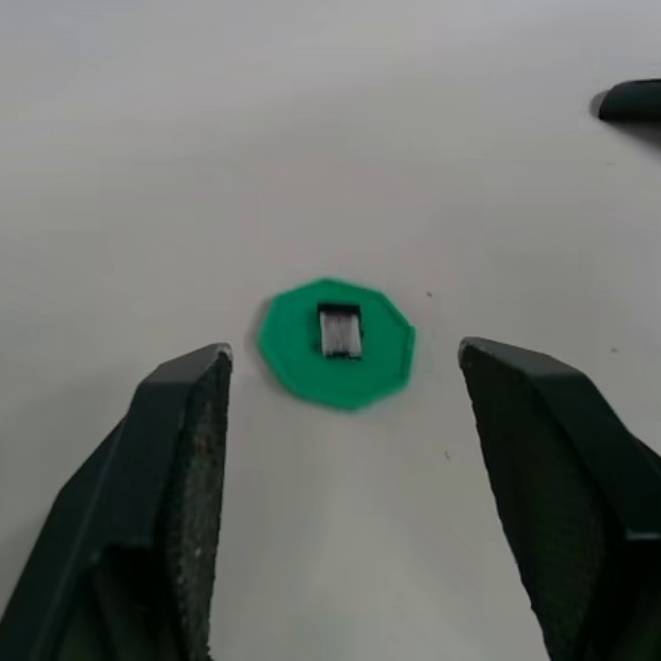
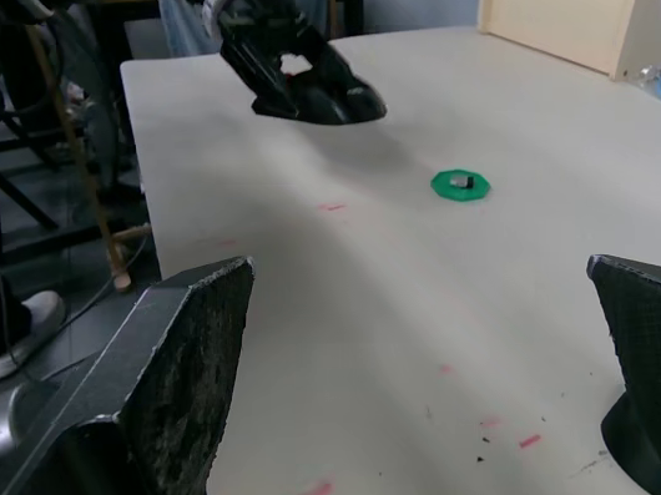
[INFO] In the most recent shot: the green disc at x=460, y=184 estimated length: 5 cm
